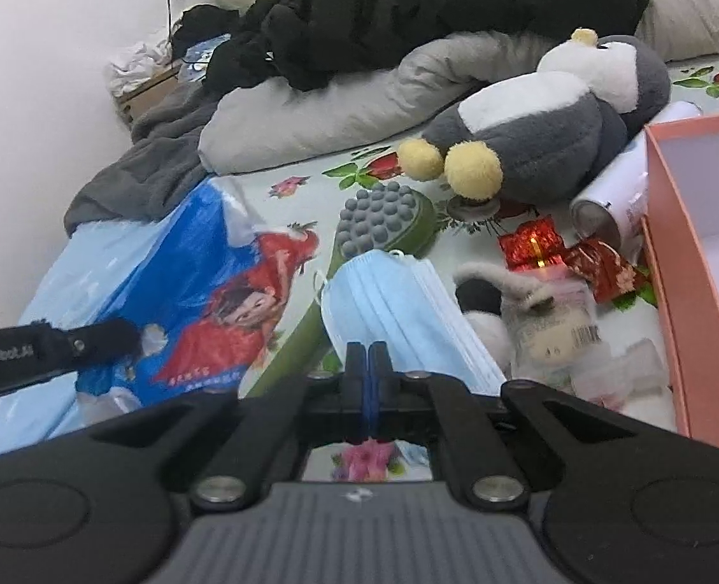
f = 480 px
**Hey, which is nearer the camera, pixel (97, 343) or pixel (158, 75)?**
pixel (97, 343)

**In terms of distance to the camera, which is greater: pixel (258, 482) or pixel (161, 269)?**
That's pixel (161, 269).

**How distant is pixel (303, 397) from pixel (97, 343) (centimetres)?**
It's about 14.4 centimeters.

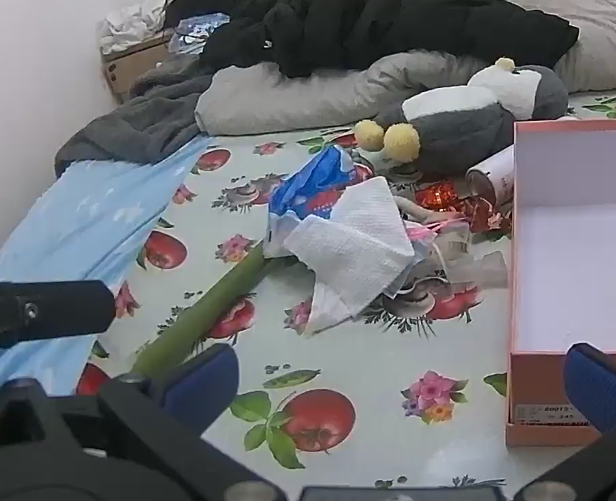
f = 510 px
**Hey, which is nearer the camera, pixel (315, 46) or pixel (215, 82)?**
pixel (315, 46)

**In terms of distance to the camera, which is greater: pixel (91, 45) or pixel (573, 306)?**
That's pixel (91, 45).

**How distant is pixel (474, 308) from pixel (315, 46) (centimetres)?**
It's about 64.2 centimeters.

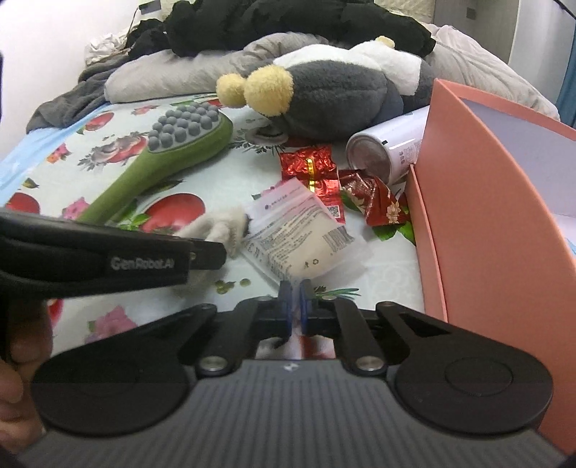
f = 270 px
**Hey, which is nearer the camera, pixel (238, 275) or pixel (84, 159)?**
pixel (238, 275)

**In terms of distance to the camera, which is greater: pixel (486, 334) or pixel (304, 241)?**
That's pixel (304, 241).

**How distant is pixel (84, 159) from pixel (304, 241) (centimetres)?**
It's about 37.5 centimeters.

